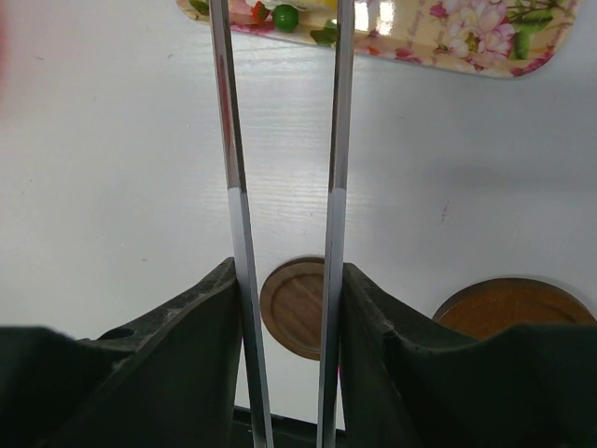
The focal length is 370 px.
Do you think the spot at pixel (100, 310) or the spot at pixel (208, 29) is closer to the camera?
spot at pixel (208, 29)
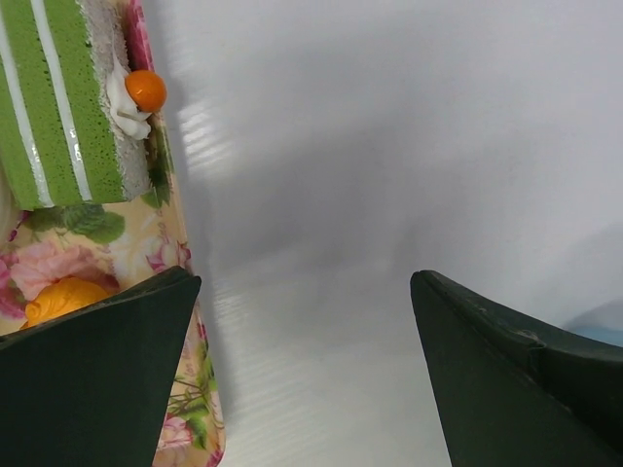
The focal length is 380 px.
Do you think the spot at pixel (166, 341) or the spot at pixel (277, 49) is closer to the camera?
spot at pixel (166, 341)
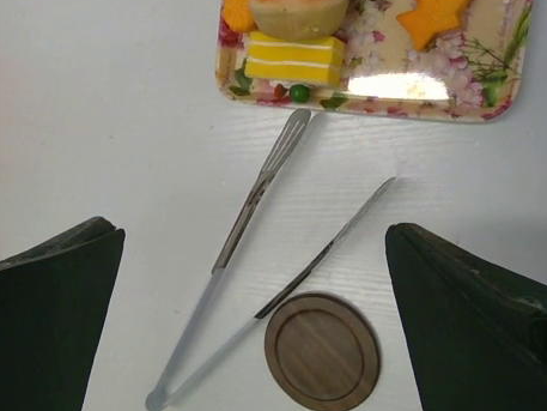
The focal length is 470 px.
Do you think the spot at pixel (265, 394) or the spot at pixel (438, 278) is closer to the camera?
spot at pixel (438, 278)
